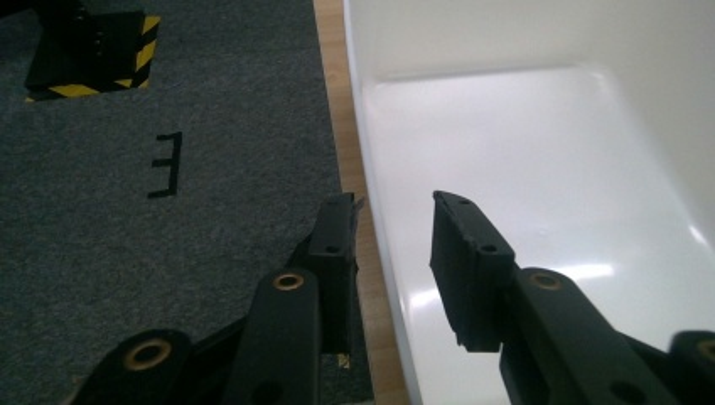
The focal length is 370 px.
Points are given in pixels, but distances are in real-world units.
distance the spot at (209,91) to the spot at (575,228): 1.065 meters
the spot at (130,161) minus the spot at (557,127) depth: 0.704 meters
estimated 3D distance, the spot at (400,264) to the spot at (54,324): 0.899 meters
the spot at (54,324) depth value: 0.765 meters
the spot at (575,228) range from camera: 0.210 meters
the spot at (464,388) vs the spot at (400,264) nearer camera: The spot at (464,388)
